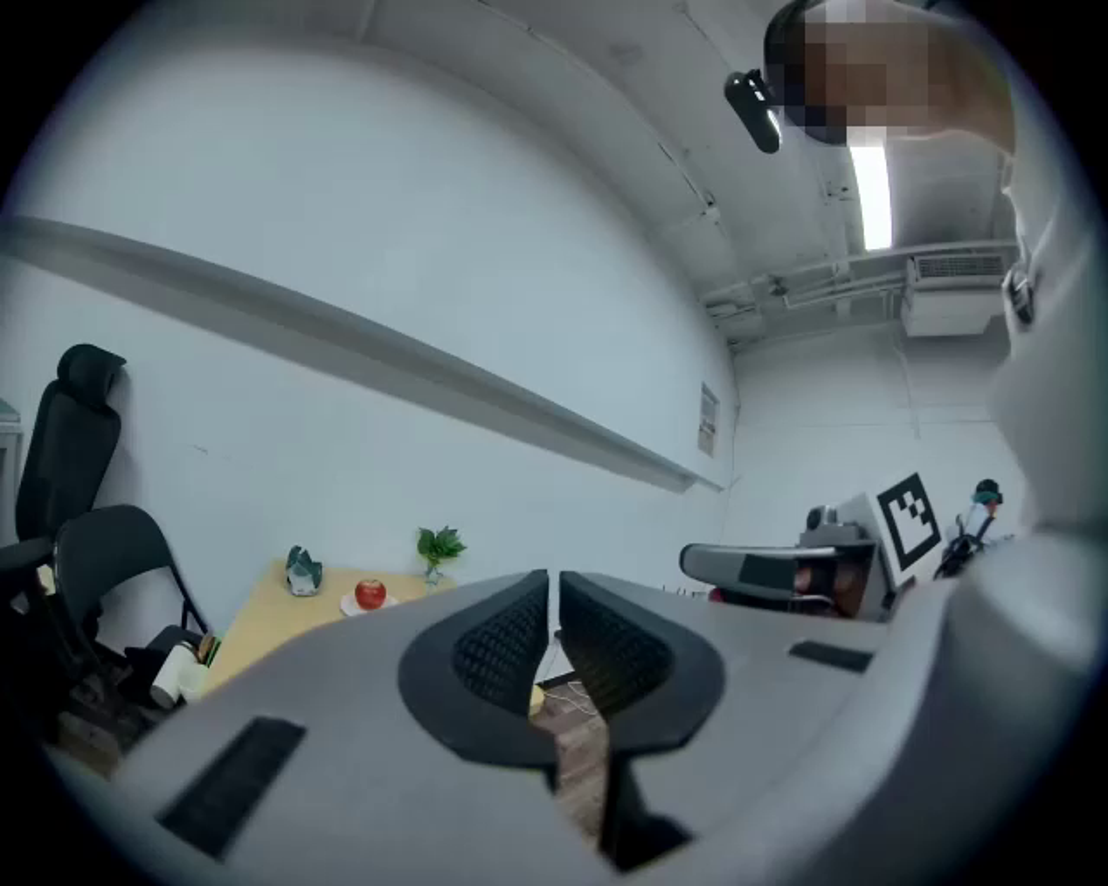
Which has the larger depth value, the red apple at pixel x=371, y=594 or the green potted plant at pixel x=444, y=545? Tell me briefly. The more distant is the green potted plant.
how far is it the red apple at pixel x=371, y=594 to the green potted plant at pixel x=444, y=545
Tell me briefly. I'd say 13.5 inches.
